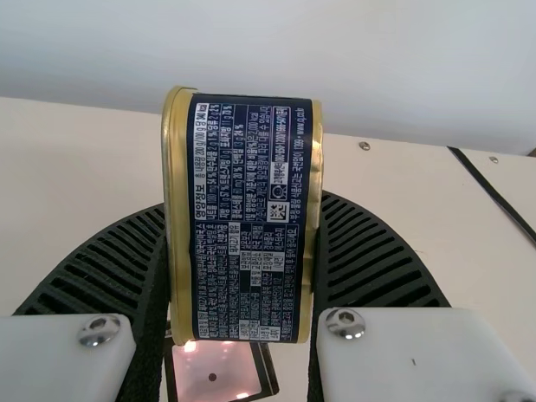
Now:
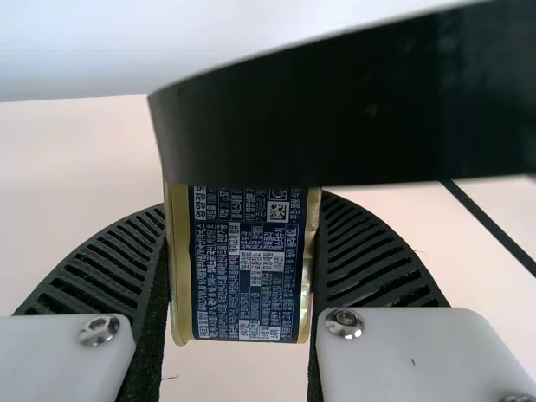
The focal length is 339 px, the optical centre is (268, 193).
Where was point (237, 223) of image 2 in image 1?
moved
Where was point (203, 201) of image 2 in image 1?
moved
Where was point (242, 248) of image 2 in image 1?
moved
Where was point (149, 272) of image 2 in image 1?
on the gripper
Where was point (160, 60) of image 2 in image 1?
[256, 86]
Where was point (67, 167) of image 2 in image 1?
[130, 204]
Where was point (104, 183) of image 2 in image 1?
hidden
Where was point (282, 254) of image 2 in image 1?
moved
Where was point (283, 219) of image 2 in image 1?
moved
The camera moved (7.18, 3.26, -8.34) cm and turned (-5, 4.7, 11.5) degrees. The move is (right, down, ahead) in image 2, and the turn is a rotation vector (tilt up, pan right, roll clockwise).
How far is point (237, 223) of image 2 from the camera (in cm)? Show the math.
Same point in image 1: it moved, so can't triangulate
Depth ≈ 10.5 cm
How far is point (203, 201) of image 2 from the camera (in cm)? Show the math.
Same point in image 1: it moved, so can't triangulate
Depth ≈ 10.3 cm
